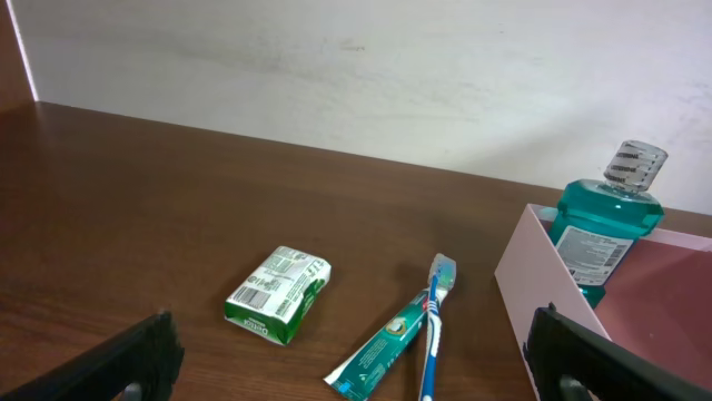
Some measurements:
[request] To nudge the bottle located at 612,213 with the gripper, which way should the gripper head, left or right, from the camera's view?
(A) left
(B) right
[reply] B
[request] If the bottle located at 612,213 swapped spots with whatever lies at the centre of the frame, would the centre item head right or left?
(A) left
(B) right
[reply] B
